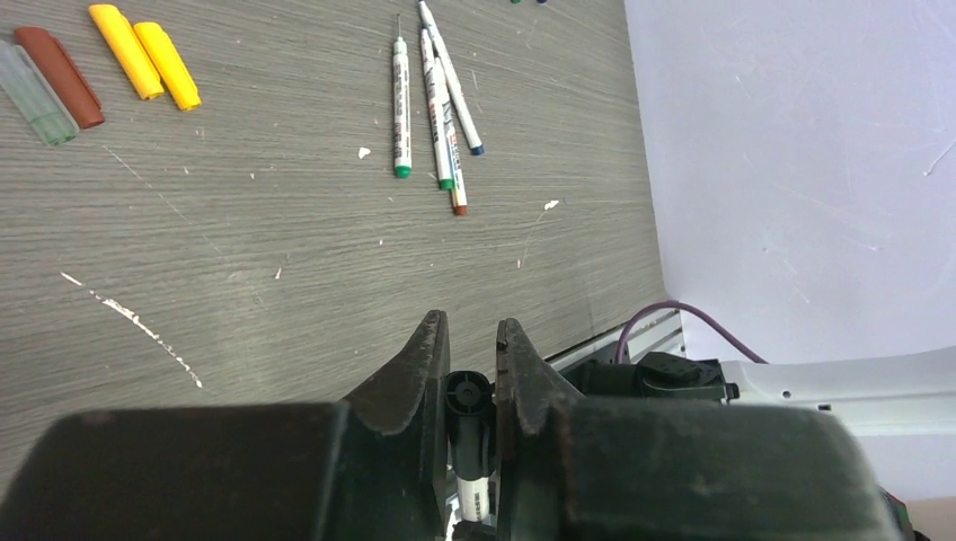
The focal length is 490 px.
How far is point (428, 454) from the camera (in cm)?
8.0
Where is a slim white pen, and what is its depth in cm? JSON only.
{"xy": [433, 70], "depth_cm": 38.4}
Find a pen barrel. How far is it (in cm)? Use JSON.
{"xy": [114, 27], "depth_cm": 22.4}
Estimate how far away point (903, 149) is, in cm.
54.7
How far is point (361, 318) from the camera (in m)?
0.32
